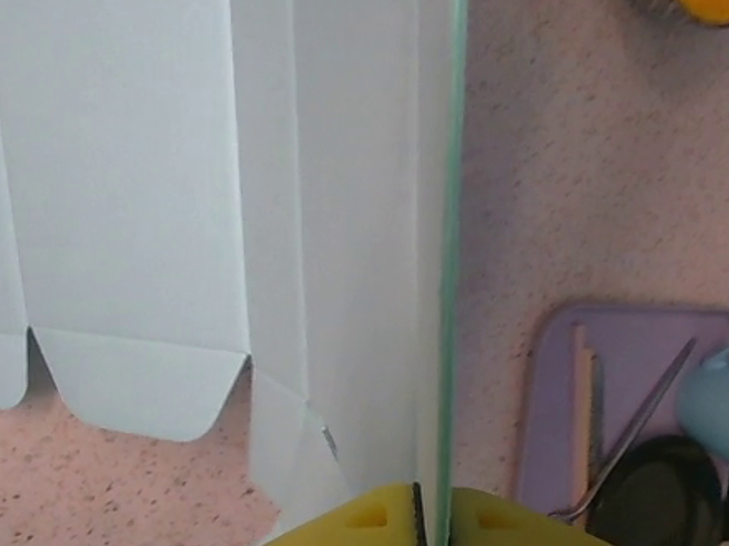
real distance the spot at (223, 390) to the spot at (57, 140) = 11.0cm.
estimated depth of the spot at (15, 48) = 24.6cm.
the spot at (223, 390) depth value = 25.3cm.
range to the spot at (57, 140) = 24.8cm.
